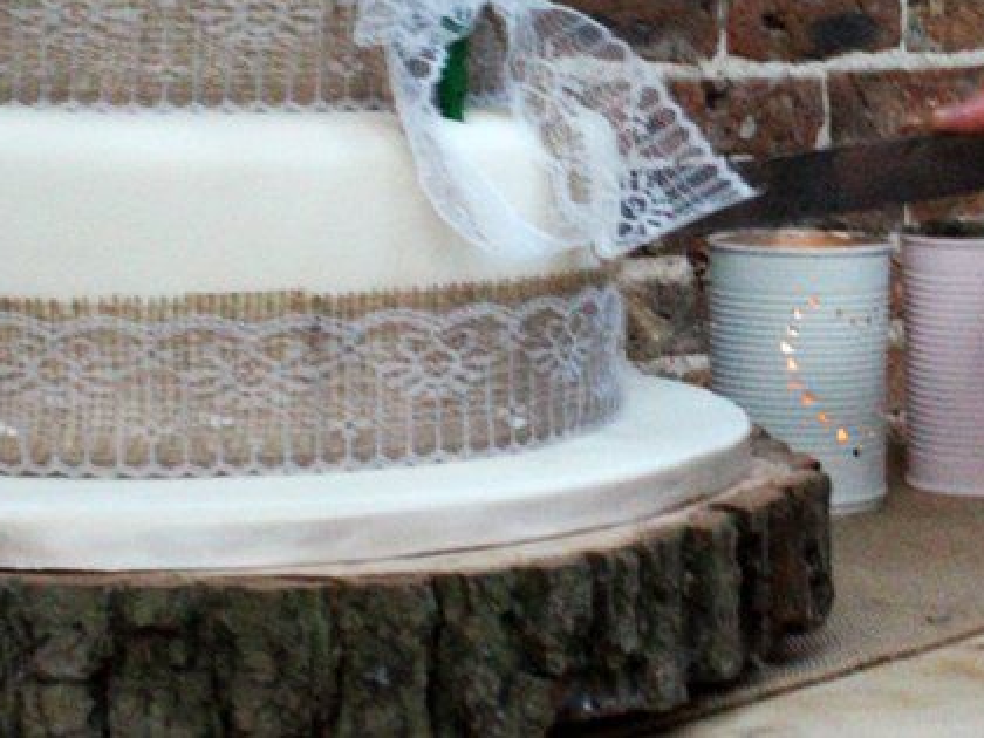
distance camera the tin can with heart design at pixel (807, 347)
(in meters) roughly 1.49 m
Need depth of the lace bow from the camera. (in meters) roughly 1.29 m
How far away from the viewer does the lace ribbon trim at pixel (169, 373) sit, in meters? roughly 1.19 m
